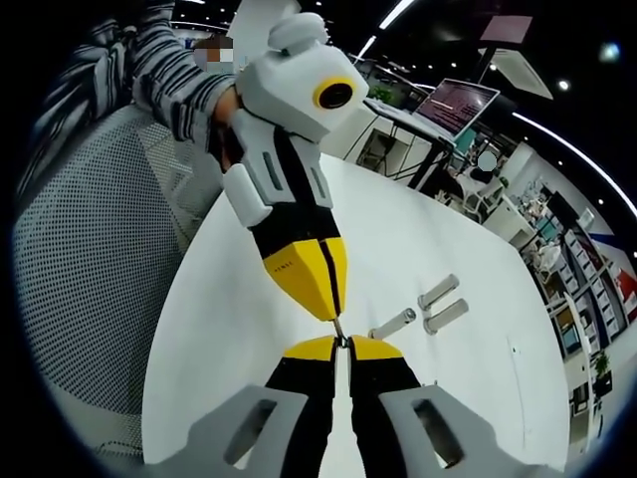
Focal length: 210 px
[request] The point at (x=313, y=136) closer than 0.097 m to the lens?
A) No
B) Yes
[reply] A)
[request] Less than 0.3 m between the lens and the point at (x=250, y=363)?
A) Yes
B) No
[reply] A)
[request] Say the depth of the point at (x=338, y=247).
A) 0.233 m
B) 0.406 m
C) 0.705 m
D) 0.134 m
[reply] D)
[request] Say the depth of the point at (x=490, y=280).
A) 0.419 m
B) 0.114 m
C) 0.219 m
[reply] A)
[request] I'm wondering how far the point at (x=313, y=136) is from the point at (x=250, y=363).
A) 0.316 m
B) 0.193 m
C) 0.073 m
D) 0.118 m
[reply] B)
